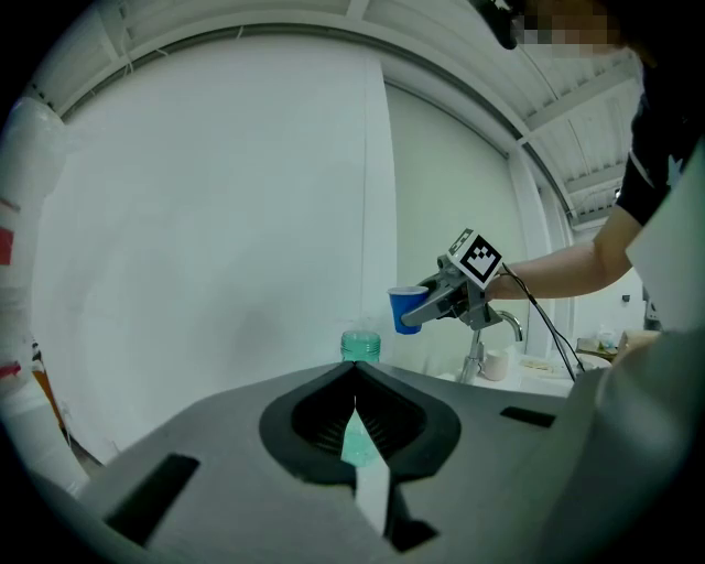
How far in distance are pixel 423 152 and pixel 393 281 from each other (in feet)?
2.547

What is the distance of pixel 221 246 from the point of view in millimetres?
310

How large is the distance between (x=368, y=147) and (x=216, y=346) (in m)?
0.674

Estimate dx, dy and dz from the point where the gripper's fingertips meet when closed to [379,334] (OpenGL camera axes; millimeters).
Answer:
(58, -79, -286)

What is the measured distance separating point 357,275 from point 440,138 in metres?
1.095

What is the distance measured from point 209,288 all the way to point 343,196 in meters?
0.382

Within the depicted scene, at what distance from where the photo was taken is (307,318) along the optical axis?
35.3cm

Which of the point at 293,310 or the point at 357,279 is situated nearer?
the point at 293,310

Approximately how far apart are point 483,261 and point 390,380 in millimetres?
221

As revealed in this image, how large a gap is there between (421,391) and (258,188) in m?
0.465

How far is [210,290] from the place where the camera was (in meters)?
0.298

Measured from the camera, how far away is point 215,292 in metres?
0.301

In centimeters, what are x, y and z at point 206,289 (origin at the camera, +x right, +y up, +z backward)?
(-32.0, -1.8, -29.5)

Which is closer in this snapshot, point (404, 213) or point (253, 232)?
point (253, 232)

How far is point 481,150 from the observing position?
3.139ft

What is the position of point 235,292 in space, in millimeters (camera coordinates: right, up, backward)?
(-253, -25, -314)

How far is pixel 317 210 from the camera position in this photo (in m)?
0.376

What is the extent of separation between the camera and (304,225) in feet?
1.198

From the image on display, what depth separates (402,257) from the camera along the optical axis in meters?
0.588

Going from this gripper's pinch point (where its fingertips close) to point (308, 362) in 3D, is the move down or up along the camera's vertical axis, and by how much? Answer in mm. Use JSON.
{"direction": "down", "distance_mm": 132}

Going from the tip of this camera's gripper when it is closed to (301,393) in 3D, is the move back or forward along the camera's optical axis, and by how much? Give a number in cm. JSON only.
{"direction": "back", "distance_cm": 5.1}

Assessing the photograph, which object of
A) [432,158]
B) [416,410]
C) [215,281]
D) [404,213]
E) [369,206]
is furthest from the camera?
[432,158]

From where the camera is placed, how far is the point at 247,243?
1.074 ft

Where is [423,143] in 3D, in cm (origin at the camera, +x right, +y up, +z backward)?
(38.6, 74.9, -71.4)

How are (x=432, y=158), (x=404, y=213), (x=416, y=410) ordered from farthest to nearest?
(x=432, y=158)
(x=404, y=213)
(x=416, y=410)

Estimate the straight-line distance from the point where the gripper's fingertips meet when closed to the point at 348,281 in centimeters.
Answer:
28.0
